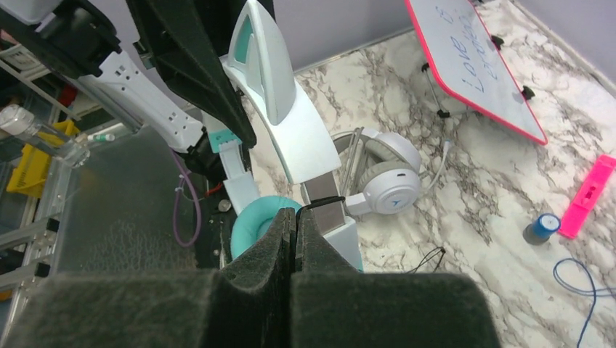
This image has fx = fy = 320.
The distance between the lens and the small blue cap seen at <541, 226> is 44.7 cm.
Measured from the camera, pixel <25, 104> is 226.5 cm away.
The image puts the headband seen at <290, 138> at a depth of 14.8 cm.
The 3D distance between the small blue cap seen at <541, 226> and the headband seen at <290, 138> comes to 46.2 cm.
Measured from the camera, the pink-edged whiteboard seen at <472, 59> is 52.4 cm away.
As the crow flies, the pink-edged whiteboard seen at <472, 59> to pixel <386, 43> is 31.1 cm.
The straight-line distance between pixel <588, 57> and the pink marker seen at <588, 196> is 31.8 cm.
